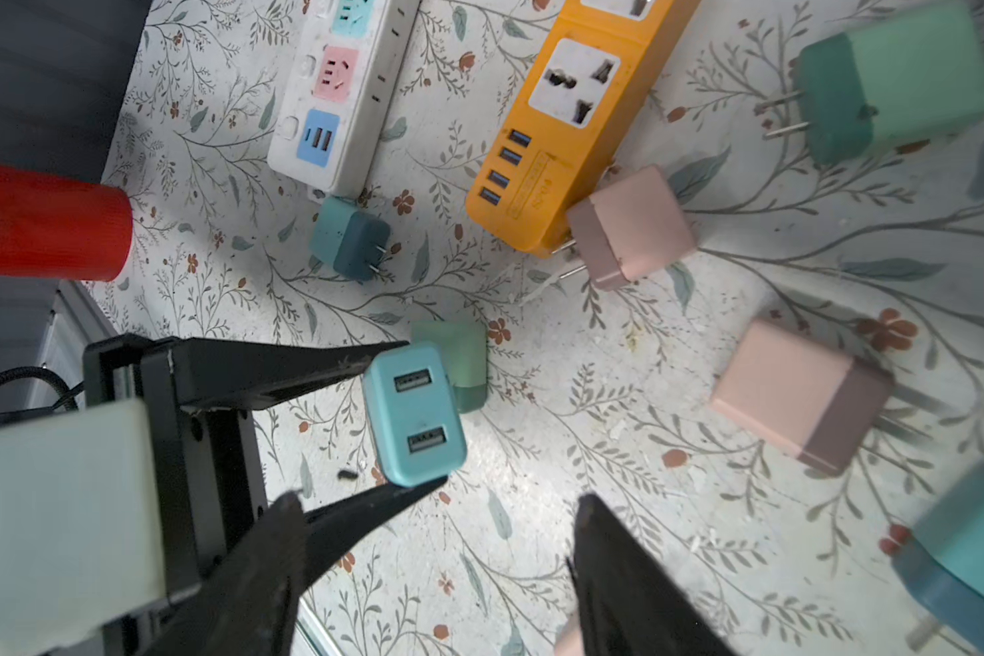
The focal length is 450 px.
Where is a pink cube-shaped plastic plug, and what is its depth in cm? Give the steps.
Pixel: (801, 393)
Endpoints: (773, 445), (826, 347)
Apparent size = √((826 - 773)² + (445 - 347)²) = 111 px
True size ≈ 3.9 cm
Depth = focal length · true size / apparent size = 450 · 3.9 / 111 = 15.8 cm
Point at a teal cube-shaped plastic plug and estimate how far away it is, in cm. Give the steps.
Pixel: (419, 440)
Endpoints: (370, 425), (456, 403)
Apparent size = √((456 - 370)² + (425 - 403)²) = 89 px
True size ≈ 2.8 cm
Depth = focal length · true size / apparent size = 450 · 2.8 / 89 = 14.2 cm
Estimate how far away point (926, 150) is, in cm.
17.2
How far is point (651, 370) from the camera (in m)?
0.22
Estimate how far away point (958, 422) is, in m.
0.16
